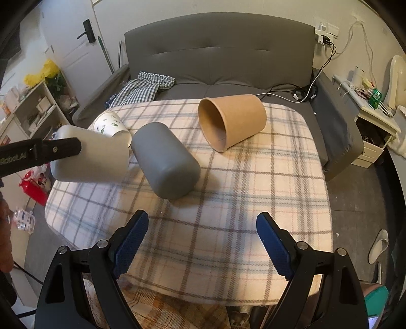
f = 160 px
[request] From the camera, how far is the point at (206, 107)? Give it in cm.
[reply] 24.8 cm
[request] At what distance from the camera does the cloth at (228, 228) appear? Give it in cm.
[reply] 18.9 cm
[request] Depth of the point at (83, 200) from the viewer? Give it in cm.
[reply] 23.2 cm
[request] How far away does the point at (184, 48) sit from the point where this was shot? Give it in cm.
[reply] 68.2 cm
[request] Is the point at (178, 235) more than 9 cm from where the picture was taken?
[reply] yes
[request] Estimate, in the real 3D scene, the distance from the point at (100, 152) to the cloth at (228, 228). Give it in cm.
[reply] 18.5 cm
